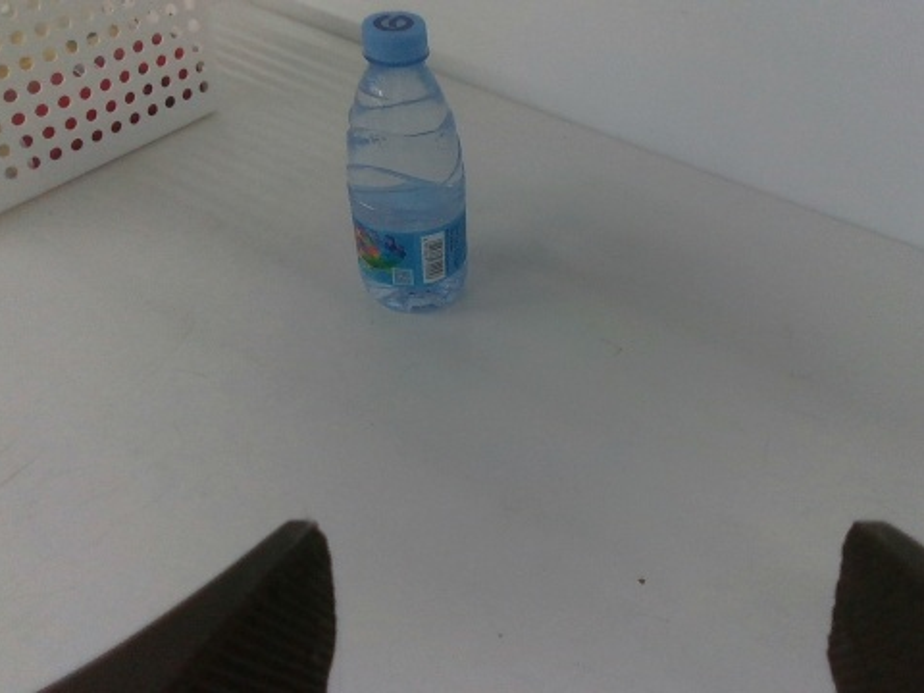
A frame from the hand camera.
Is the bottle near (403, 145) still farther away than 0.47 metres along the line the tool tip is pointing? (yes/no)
No

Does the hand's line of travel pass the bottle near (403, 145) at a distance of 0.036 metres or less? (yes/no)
No

